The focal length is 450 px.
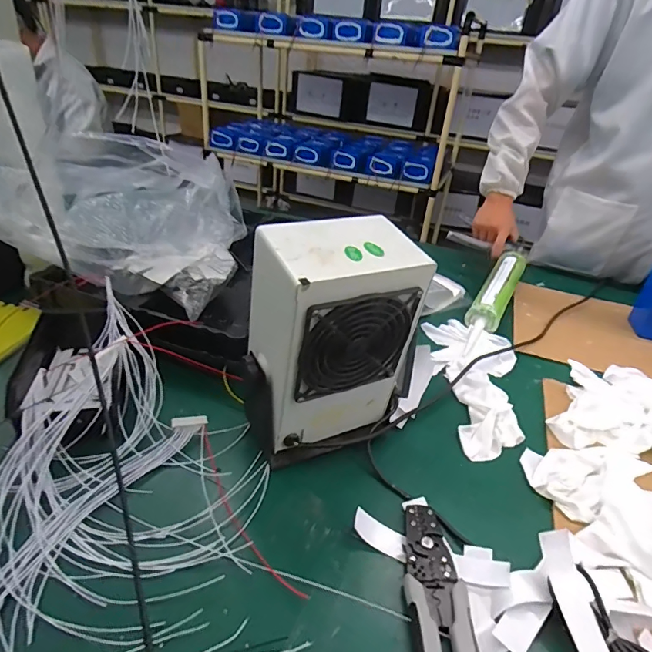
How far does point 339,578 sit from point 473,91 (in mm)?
2256

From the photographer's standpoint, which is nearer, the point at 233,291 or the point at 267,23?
the point at 233,291

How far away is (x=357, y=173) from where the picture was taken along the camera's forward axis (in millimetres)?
1969

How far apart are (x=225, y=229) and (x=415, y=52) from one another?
1.423 meters

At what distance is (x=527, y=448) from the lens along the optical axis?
53.5cm

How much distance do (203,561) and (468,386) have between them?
399 millimetres

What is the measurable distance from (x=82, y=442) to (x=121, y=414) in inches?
1.84

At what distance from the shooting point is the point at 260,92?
2548 mm

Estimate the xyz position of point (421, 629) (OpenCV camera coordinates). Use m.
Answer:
(0.075, 0.237, 0.352)

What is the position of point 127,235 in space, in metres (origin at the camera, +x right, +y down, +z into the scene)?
(-0.254, -0.116, 0.575)

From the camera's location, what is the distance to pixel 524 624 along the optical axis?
36.6 centimetres

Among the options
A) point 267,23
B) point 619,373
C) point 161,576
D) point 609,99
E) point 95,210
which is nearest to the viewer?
point 161,576

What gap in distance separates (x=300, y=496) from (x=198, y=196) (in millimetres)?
474

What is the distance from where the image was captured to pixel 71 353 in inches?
23.20

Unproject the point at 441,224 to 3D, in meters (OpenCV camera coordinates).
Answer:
(0.609, -0.532, 2.362)

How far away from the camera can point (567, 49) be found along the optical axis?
84.4 cm

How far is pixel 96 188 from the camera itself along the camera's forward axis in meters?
0.643

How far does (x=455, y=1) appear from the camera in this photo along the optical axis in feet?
7.268

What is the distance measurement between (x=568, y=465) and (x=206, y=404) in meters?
0.426

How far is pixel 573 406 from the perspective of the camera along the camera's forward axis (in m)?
0.591

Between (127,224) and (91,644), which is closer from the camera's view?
(91,644)

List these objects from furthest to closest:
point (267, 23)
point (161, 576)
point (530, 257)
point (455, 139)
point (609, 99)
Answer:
point (455, 139)
point (267, 23)
point (530, 257)
point (609, 99)
point (161, 576)
